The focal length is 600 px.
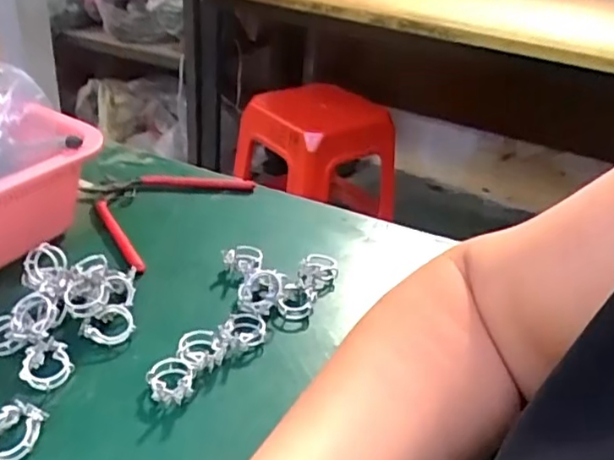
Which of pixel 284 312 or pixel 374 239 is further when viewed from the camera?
pixel 374 239

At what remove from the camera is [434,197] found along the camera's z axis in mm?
2078

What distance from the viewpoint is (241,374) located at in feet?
1.182

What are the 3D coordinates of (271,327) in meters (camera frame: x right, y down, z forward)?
(-0.023, 0.065, 0.397)

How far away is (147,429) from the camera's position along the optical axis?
1.065 ft

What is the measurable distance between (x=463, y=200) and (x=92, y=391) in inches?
74.59

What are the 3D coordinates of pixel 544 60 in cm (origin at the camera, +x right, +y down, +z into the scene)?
(39.4, -28.2, 99.5)

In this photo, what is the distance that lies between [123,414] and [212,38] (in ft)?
3.503

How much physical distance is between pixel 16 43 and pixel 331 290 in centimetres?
29.8

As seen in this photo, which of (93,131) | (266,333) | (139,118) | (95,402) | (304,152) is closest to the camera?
(95,402)

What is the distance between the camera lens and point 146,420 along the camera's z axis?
1.081 feet

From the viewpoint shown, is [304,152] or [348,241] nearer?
[348,241]

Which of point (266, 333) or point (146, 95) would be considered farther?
point (146, 95)

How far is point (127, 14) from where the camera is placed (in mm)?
1558

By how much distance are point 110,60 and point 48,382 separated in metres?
1.629

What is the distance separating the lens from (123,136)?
6.437 ft

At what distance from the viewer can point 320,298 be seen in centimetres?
42.5

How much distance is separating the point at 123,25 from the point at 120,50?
10.5cm

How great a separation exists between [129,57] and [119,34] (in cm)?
7.7

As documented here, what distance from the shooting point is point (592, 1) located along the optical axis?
195.8 cm

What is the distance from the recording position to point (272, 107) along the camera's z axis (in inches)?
54.71

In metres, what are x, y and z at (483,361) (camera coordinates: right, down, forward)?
(0.084, 0.062, 0.285)

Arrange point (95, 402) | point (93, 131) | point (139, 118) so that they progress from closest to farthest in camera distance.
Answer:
point (95, 402) → point (93, 131) → point (139, 118)
